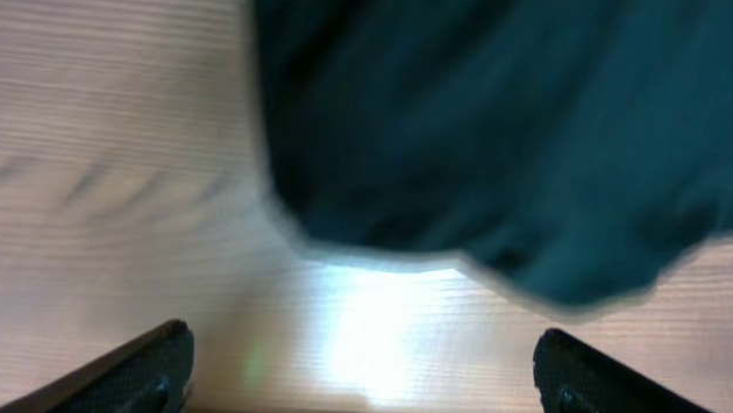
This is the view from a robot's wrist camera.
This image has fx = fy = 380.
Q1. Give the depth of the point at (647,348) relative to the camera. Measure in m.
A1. 0.246 metres.

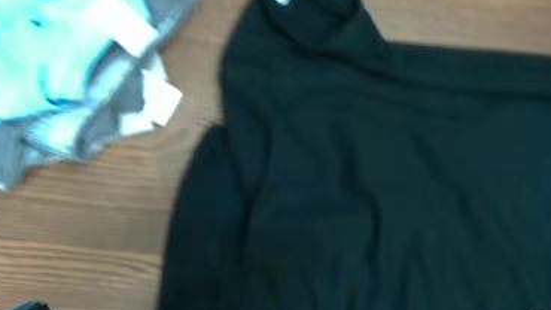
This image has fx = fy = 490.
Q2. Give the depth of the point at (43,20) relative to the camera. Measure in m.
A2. 0.362 metres.

